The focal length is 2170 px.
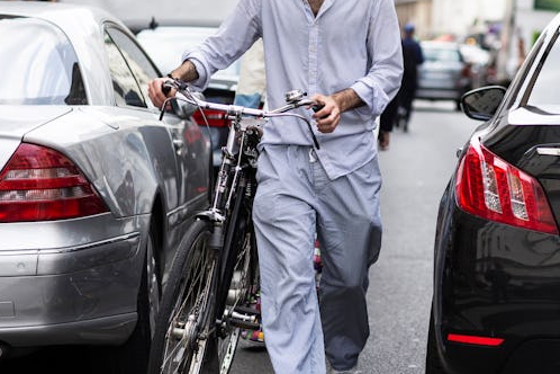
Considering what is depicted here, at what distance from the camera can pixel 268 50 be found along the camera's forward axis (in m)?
7.53

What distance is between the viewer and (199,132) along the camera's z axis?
1012cm

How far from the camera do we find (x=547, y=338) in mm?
6226

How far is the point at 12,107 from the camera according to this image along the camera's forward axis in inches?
300

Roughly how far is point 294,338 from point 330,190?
1.76 feet

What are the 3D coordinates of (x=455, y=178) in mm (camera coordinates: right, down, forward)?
(557, -27, 6862)

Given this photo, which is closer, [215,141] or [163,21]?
[215,141]

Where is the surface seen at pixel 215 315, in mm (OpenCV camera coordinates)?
(-217, 432, 7287)

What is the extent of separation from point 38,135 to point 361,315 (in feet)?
4.61

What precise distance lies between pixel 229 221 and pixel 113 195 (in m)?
0.41

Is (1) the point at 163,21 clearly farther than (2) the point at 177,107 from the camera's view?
Yes

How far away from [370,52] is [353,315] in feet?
3.09

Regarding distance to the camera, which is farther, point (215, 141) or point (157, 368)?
point (215, 141)

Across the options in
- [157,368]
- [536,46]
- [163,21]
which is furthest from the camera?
[163,21]

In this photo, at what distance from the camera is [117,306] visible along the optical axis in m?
7.35

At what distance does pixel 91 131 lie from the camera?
7.44m

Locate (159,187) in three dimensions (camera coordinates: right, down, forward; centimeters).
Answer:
(-46, 0, 827)

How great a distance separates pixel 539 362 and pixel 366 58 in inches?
64.1

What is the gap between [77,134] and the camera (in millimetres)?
7266

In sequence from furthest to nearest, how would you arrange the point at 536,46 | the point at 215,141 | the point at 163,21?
the point at 163,21, the point at 215,141, the point at 536,46

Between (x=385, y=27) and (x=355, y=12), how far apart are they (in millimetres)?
121

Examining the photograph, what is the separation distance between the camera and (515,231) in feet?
20.8

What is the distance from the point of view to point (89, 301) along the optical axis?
280 inches
